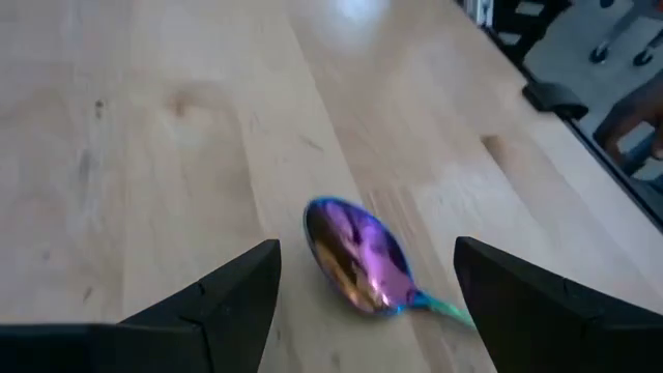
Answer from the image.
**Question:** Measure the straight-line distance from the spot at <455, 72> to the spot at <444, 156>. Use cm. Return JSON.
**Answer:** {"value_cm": 9.5}

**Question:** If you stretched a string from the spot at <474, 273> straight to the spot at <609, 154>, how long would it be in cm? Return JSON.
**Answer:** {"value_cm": 22.0}

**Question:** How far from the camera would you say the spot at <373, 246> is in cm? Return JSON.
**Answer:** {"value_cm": 11.7}

